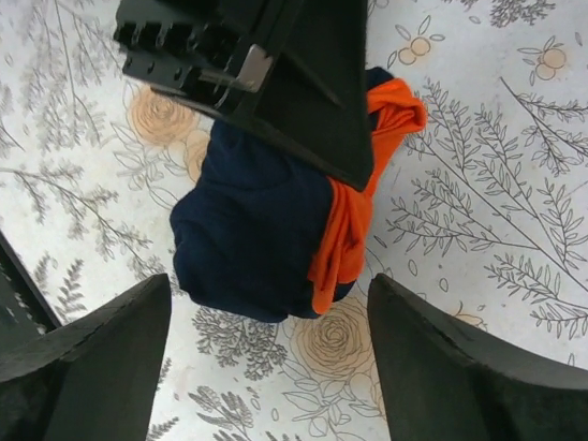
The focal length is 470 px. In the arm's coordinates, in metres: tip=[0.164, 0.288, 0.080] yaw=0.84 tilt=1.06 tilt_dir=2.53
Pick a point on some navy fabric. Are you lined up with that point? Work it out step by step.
Navy fabric: pixel (247, 221)
Spot straight below the gripper: (281, 287)
Gap right in the image ≈ -0.010 m
Gap up in the image ≈ 0.023 m
Image right, in the arm's axes = (cos(yaw), sin(yaw)) = (cos(0.84), sin(0.84)) = (0.667, 0.745)
Image up, in the arm's axes = (-sin(yaw), cos(yaw)) = (-0.745, 0.667)
Move = gap right × image right + gap up × image up = -0.010 × (0.667, 0.745) + 0.023 × (-0.745, 0.667) = (-0.024, 0.008) m
New position = tip + move = (0.164, 0.288) + (-0.024, 0.008) = (0.140, 0.296) m
Length of the move = √((-0.024)² + 0.008²) = 0.025 m
Lined up (within 0.02 m)? 0.025 ≥ 0.02, so no
